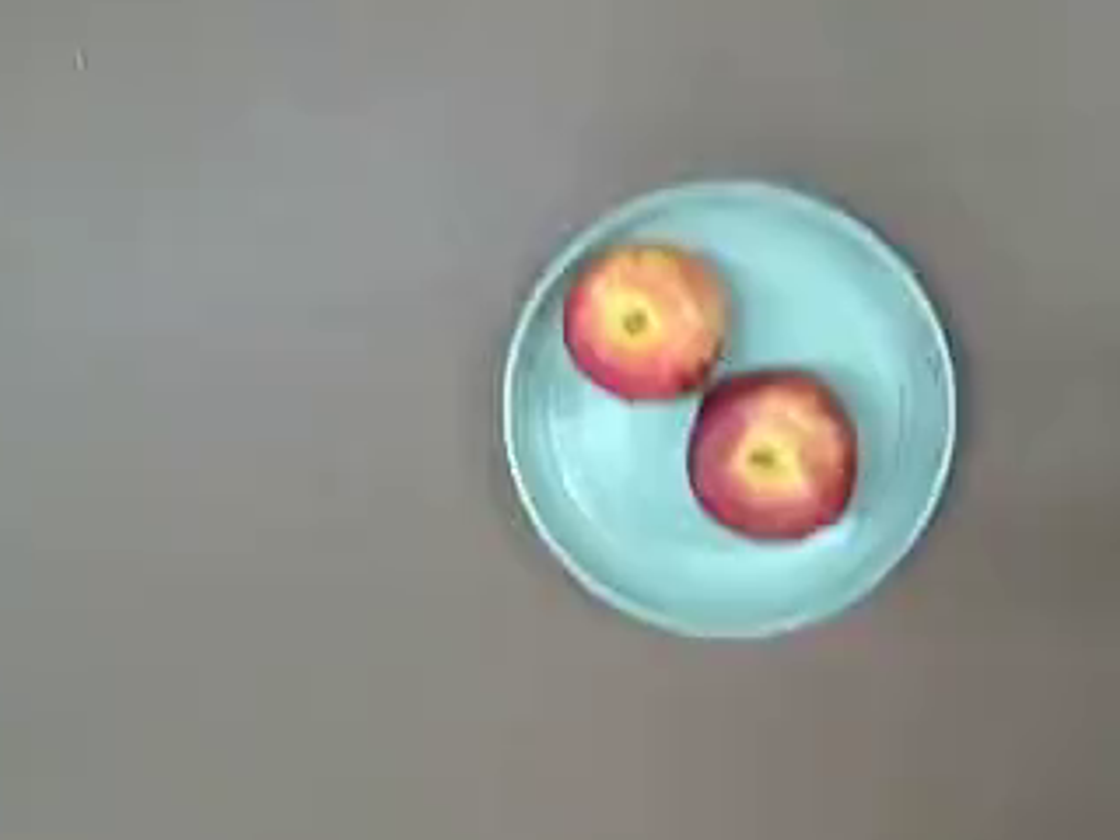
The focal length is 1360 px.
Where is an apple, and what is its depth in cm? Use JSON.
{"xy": [768, 442], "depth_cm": 55.5}
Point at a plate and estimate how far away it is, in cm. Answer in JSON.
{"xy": [831, 302], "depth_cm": 60.7}
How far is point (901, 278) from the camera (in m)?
0.59
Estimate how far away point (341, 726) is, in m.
0.65
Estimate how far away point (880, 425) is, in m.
0.61
